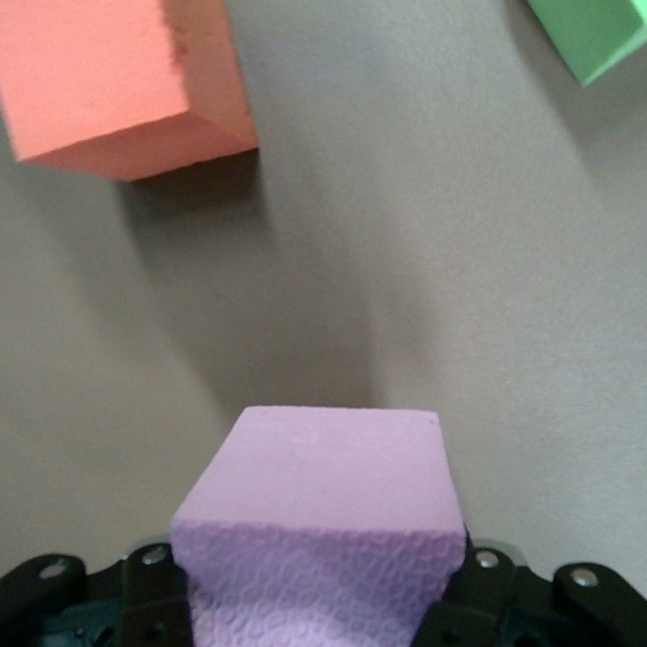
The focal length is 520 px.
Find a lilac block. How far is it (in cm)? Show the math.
Position in the image: (320, 533)
Endpoints: (173, 527), (463, 527)
Apparent span = 463 - 173 = 290 px
Real span ≈ 5.9 cm
Depth = focal length × real span / apparent span = 520 × 5.9 / 290 = 10.6 cm
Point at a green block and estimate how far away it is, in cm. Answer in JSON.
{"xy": [593, 33], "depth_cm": 15.7}
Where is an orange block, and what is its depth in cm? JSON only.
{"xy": [116, 88], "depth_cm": 15.1}
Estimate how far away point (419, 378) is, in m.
0.216
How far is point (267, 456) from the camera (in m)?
0.129
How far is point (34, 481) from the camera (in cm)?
25.0
